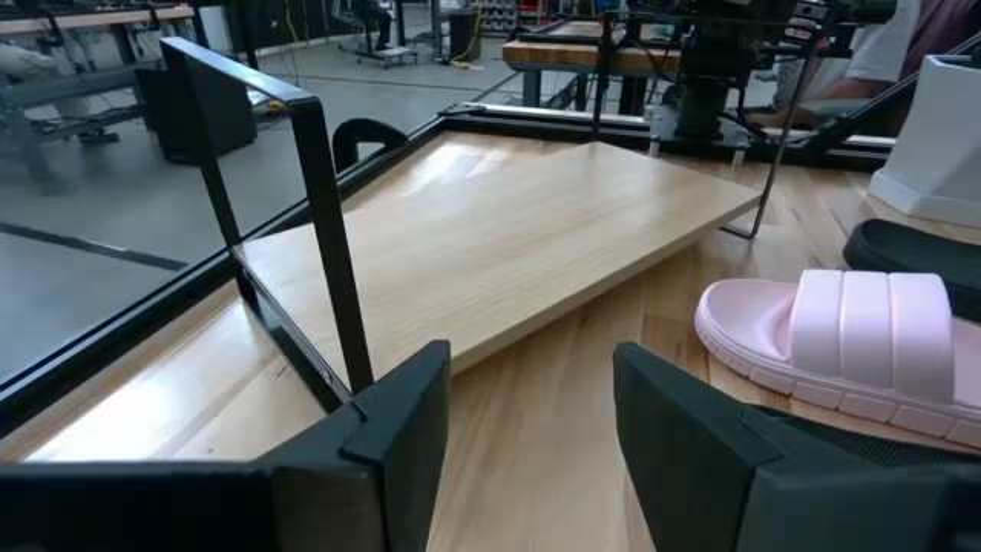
Find: distance between gripper tips and the pink slide at (843, 333).
Answer: 242mm
From the tips of the fingers, how far is it to the shelf board at (506, 215)?
Answer: 309mm
